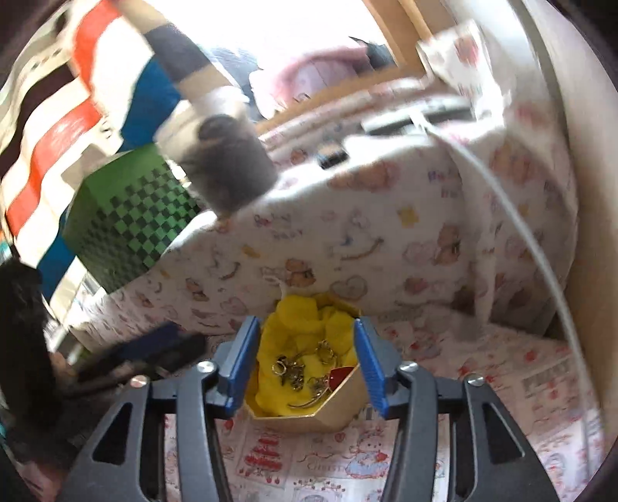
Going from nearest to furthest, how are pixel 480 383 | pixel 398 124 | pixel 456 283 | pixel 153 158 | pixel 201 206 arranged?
pixel 480 383 < pixel 398 124 < pixel 456 283 < pixel 153 158 < pixel 201 206

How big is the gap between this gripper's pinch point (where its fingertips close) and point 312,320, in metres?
0.081

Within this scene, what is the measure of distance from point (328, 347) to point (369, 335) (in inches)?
4.04

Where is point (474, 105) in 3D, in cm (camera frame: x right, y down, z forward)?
(13.7, -12.8, 12.6)

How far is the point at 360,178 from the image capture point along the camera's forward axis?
144mm

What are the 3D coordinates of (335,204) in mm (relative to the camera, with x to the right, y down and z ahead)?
(19, -38, 157)

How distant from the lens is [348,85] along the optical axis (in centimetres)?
23.0

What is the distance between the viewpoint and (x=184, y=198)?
287mm

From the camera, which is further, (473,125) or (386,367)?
(473,125)

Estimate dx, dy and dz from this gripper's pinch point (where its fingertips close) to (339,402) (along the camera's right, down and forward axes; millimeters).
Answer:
(20, 55, 2)

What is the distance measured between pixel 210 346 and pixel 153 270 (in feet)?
0.420

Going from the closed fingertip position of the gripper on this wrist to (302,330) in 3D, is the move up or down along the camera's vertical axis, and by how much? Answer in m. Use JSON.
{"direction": "down", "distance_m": 0.027}

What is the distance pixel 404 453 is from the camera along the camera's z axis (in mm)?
39

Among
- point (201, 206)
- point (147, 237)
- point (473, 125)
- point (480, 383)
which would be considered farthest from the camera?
point (201, 206)

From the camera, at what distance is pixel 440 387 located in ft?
0.217

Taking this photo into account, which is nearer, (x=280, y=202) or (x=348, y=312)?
(x=280, y=202)

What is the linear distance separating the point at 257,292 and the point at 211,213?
101mm

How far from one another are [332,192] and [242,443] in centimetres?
22.4

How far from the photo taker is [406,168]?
13.5 cm

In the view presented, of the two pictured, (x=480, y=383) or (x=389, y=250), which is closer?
(x=480, y=383)

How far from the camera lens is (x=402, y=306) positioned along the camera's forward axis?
8.39 inches

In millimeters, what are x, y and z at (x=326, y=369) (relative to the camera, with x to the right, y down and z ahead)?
(16, 88, 177)

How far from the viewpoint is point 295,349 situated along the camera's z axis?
0.214 metres

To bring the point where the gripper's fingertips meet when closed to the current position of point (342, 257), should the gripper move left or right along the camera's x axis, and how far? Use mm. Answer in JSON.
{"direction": "right", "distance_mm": 26}

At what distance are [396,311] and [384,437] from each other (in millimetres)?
122

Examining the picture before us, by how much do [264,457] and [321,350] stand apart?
111mm

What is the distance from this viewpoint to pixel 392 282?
0.646 feet
